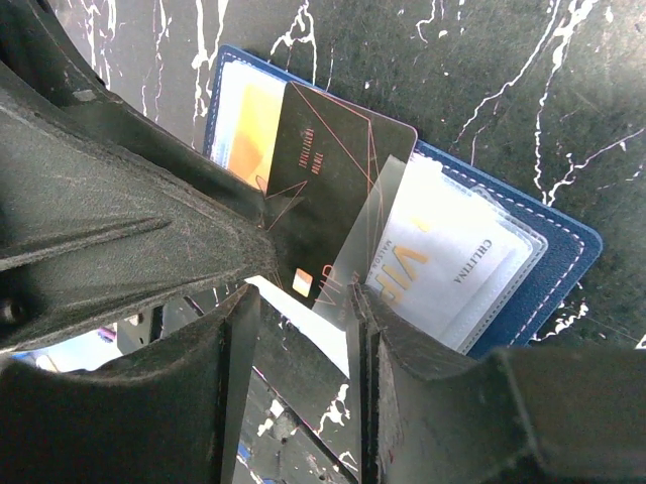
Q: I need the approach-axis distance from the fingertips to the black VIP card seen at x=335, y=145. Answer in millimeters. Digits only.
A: 36
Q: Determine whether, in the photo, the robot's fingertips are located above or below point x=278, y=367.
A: Above.
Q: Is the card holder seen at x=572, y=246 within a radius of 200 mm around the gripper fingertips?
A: Yes.
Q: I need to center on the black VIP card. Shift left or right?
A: right
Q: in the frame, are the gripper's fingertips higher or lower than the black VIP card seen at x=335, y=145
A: Lower.
